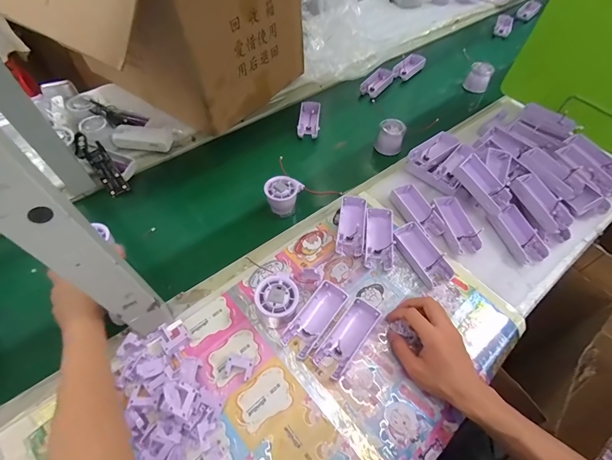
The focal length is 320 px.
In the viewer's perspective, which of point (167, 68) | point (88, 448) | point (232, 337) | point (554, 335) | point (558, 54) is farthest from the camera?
point (554, 335)

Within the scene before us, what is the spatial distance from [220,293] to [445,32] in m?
1.056

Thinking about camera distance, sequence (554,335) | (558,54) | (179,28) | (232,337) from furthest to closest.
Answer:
(554,335)
(558,54)
(179,28)
(232,337)

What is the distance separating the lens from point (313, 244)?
1.742ft

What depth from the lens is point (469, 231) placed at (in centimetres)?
53.1

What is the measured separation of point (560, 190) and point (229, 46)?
629 mm

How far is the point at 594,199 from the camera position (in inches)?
20.79

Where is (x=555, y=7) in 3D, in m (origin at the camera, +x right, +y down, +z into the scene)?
(0.494, -0.440, 0.630)

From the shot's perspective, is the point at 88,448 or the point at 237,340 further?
the point at 237,340

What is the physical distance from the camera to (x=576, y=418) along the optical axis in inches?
29.65

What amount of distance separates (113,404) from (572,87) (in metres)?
1.061

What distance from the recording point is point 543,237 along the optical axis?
52.2 centimetres

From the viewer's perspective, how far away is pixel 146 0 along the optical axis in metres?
0.494

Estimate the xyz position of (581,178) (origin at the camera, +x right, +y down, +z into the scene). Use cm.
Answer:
(46.9, -8.8, 54.2)

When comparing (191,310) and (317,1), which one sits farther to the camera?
(317,1)

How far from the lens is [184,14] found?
498 millimetres

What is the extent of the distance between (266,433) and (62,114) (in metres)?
0.702

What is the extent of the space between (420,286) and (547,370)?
60.2 centimetres

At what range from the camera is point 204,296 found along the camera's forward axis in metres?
0.482

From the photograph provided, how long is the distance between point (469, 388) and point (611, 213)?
454 mm

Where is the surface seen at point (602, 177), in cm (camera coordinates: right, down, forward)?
(51.6, -9.1, 55.3)

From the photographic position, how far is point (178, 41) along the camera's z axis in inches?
20.69

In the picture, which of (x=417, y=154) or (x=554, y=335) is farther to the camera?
(x=554, y=335)
